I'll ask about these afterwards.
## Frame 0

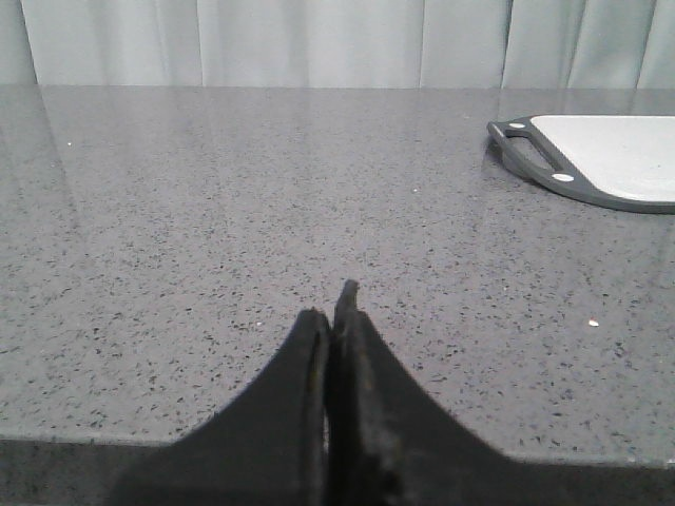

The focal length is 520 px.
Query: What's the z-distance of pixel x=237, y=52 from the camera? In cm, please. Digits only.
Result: 74.0
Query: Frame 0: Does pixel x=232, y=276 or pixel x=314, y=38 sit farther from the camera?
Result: pixel x=314, y=38
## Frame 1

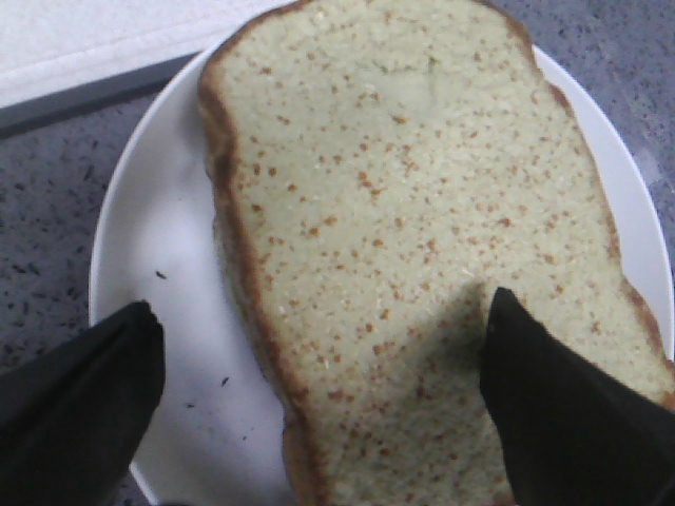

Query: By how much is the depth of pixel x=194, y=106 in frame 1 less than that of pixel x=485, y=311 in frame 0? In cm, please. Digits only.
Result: 11.5
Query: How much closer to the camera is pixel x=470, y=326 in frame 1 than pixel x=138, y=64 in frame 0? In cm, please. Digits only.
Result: 62.5
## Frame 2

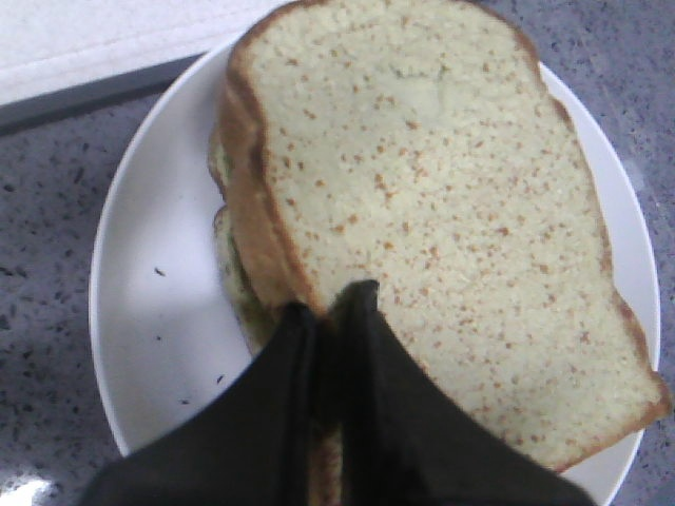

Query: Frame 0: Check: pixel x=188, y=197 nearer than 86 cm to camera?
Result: yes
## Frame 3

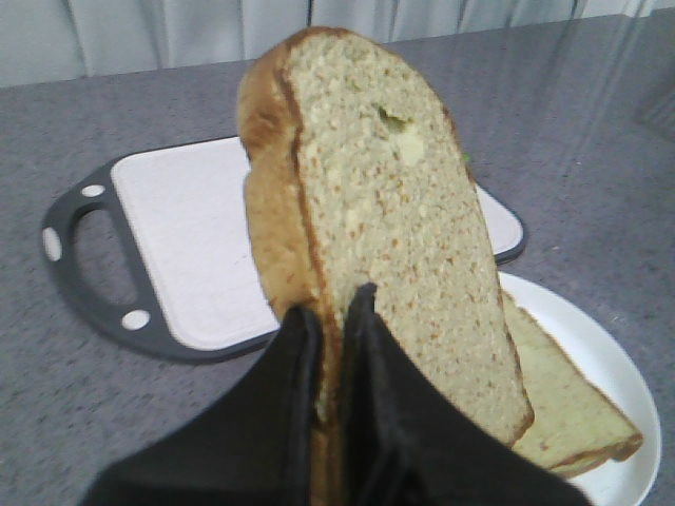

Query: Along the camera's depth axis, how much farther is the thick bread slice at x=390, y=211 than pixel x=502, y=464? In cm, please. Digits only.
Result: 8.0
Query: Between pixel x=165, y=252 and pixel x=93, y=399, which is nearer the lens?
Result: pixel x=93, y=399
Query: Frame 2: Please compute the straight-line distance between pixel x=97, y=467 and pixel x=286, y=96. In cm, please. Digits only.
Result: 10.5
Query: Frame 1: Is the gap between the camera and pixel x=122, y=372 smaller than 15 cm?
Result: yes
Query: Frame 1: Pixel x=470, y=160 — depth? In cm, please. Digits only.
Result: 13.9
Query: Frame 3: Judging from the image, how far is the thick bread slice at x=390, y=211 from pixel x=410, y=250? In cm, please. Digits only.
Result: 1.3
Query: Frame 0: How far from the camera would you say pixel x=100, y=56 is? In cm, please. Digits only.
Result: 75.2
